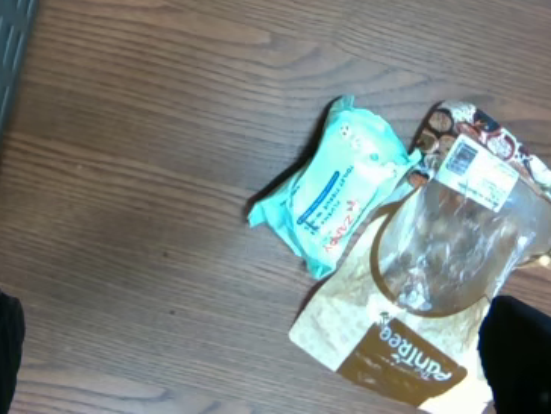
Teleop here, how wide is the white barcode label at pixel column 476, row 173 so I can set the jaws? 50 mm
